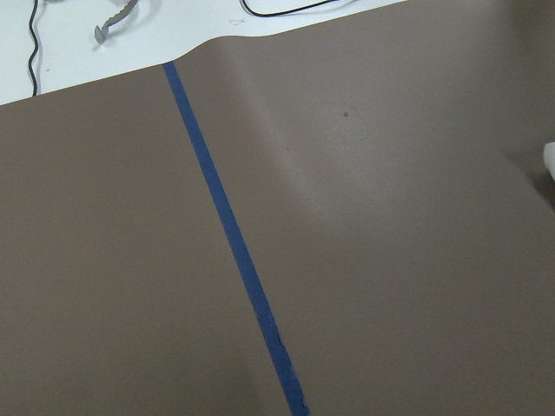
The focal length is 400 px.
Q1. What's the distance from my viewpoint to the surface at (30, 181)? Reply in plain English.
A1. Looks like 11.9 inches.

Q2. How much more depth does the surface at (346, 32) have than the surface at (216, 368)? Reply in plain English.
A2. The surface at (346, 32) is 6.0 inches farther back.

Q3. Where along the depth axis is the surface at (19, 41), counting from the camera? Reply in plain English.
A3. Somewhere near 21.2 inches.

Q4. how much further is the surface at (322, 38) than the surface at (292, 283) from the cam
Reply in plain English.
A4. Just about 4.8 inches.

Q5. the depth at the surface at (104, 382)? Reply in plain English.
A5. 9.1 inches from the camera.

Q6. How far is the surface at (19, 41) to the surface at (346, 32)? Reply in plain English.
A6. Looks like 17.4 inches.

